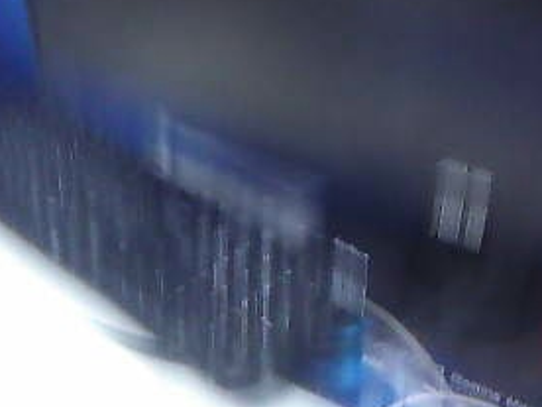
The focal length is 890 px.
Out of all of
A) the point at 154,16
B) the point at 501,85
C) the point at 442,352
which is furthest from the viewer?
the point at 442,352

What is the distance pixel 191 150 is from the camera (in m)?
0.780

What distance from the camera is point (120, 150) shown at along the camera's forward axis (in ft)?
2.556

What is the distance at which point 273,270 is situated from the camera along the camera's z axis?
653mm

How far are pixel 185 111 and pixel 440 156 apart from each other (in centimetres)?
16.2

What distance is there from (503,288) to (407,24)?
0.206 m

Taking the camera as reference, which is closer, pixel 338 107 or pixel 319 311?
pixel 338 107

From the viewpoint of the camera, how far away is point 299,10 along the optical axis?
18.58 inches

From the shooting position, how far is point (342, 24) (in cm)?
46.5

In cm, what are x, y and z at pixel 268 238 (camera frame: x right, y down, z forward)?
(-0.2, 2.7, 68.4)

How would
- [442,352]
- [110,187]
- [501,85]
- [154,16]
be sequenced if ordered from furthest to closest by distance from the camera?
1. [110,187]
2. [442,352]
3. [154,16]
4. [501,85]

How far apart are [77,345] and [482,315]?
0.905 feet

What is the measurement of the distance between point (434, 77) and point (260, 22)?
101mm

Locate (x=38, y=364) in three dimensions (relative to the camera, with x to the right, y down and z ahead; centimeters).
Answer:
(-15.9, 11.0, 60.7)

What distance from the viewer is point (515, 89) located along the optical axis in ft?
1.447

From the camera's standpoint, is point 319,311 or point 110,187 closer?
point 319,311

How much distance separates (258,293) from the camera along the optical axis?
0.631 meters

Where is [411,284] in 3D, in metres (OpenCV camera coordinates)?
(0.092, 0.053, 0.594)

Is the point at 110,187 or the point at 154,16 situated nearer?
the point at 154,16

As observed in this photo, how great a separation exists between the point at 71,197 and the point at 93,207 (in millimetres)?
23

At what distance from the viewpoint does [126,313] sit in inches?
24.51

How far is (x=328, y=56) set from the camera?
0.479m

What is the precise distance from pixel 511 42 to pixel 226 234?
0.316 metres
